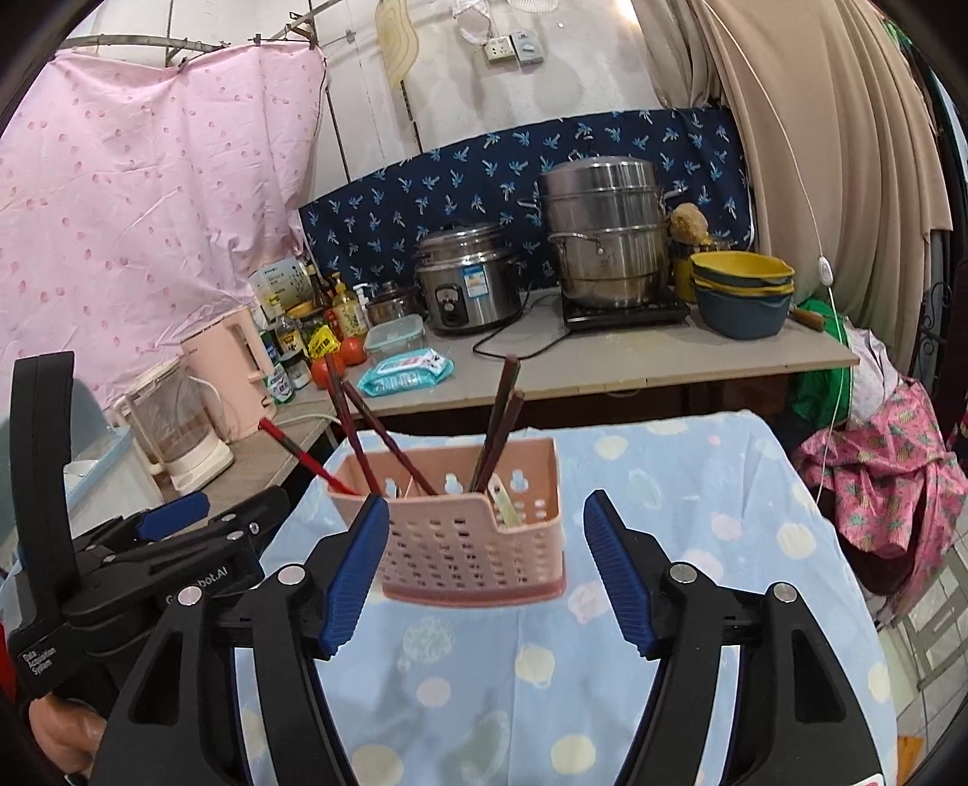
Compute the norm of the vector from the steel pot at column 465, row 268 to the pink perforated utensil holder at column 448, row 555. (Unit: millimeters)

697 millimeters

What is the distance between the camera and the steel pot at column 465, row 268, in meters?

Its depth is about 0.828 meters.

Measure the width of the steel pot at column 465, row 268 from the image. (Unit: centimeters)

24.0 centimeters, roughly.

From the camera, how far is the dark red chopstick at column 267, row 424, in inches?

9.9 inches, roughly.

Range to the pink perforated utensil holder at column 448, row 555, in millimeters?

Somewhere near 288 millimeters.

